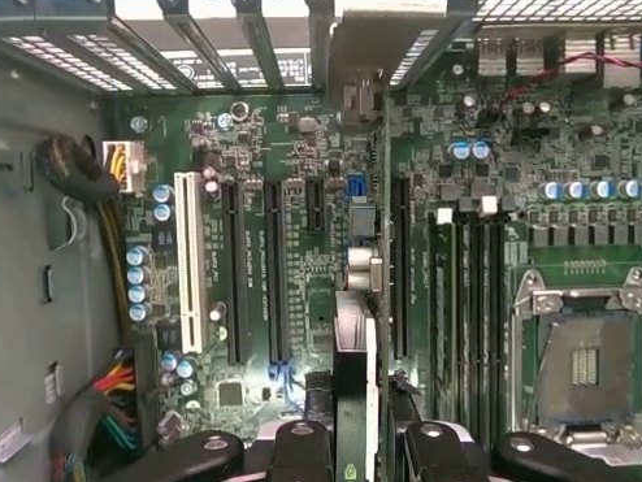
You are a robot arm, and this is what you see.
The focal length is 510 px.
Question: Say whether the point at (16, 112) sits closer to the lens than the point at (237, 178) does.
Answer: Yes

Question: Quick one: depth of the point at (407, 178)?
Answer: 24.6 cm

Question: Give me the range from the camera to the point at (195, 277).
Answer: 24.4 cm

Question: Quick one: depth of the point at (182, 187)?
Answer: 24.1 cm

Question: Checking: how far is the point at (575, 361) from my camera right now?
Answer: 26.0 cm

Question: More than 10 cm between the camera and the point at (623, 341)?
Answer: Yes

Question: Can you estimate how far the point at (16, 112) is from the point at (407, 178)?
Answer: 16.3 cm

